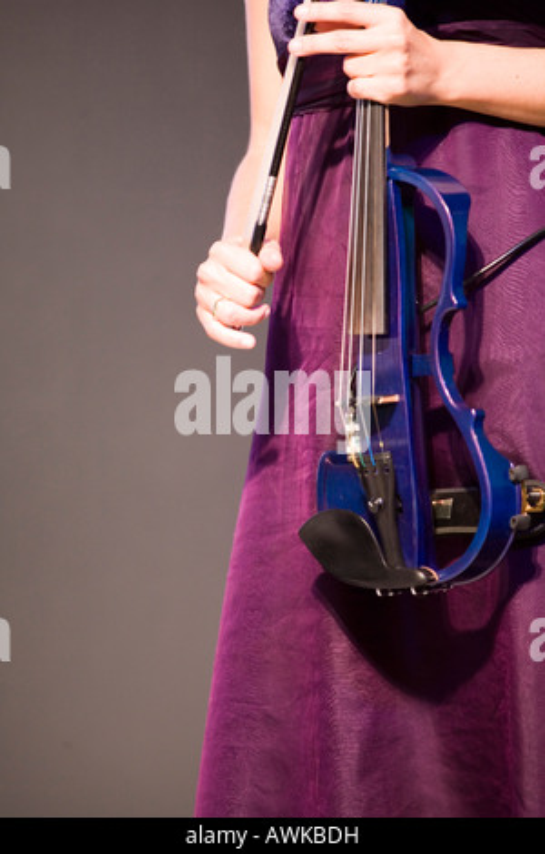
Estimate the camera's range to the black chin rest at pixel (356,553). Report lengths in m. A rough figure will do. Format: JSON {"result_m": 1.2}
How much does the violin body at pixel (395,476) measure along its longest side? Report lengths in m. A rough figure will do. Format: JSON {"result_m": 0.3}
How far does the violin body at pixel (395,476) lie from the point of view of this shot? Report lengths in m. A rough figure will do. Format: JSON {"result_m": 1.2}
